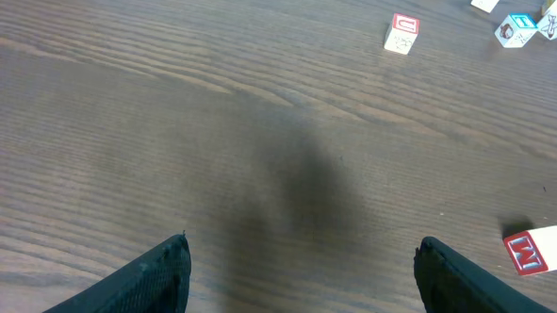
Operator: Scanning upward from the bottom edge of the image, which of the white block at (539, 247) or the small cream wooden block at (402, 31) do you hit first?
Robot: the white block
Operator: If a push sent the small cream wooden block at (402, 31) sliding away from the white block at (539, 247), which direction would it head from the camera's viewpoint, right or left?
Robot: left
Operator: Would the white block at (539, 247) need a longer hook than the small cream wooden block at (402, 31) to pull it in to the camera?
Robot: no
Operator: Sorting objects by depth in ascending order, with depth measured from the camera, which comes first, the white block at (539, 247) or the small cream wooden block at (402, 31)?
Robot: the white block
Operator: A tray lid slides in from the camera's right side. Which is hidden last: the small cream wooden block at (402, 31) or the white block at (539, 247)?
Robot: the small cream wooden block
